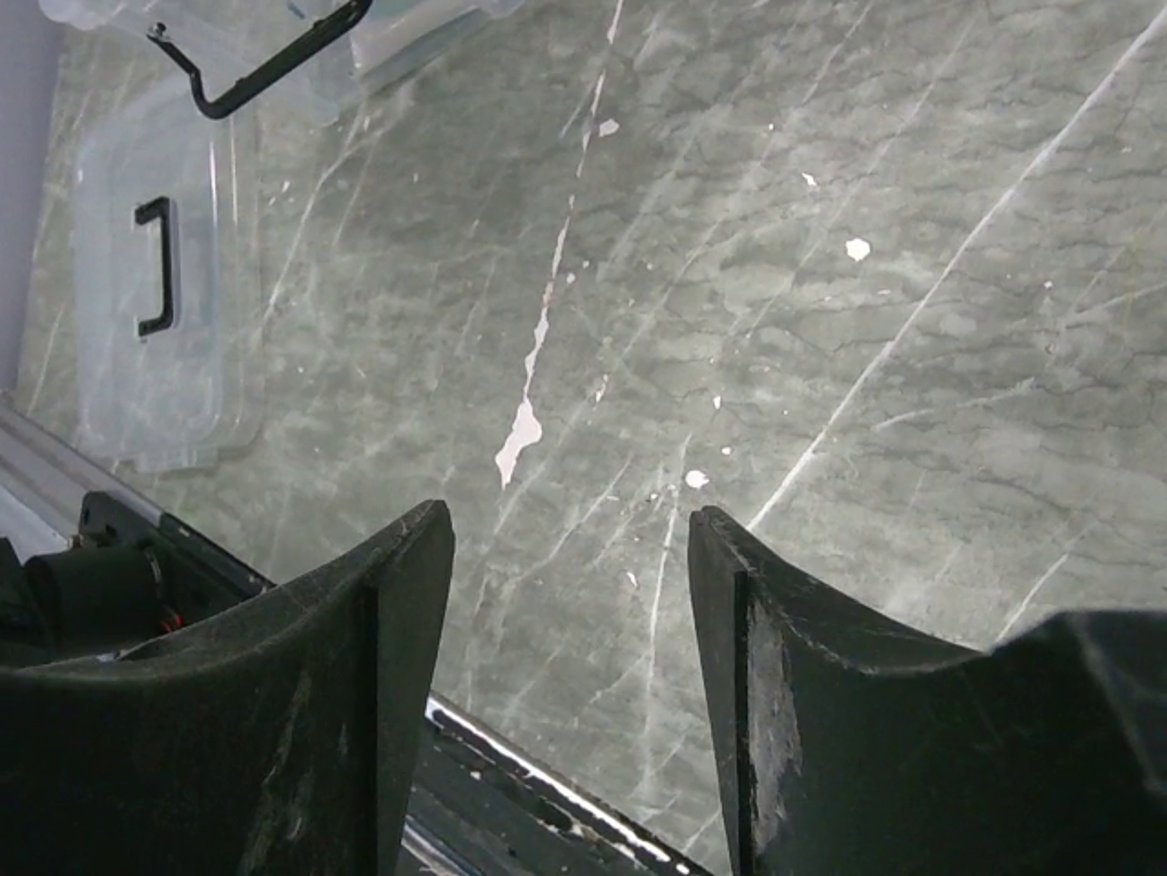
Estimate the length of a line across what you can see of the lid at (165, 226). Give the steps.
True size ≈ 24.8 cm
Opposite edges: (161, 85), (172, 468)
Size in pixels = √((172 − 161)² + (468 − 85)²) = 383 px
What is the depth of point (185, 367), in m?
0.43
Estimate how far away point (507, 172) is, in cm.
30.8
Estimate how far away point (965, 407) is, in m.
0.21
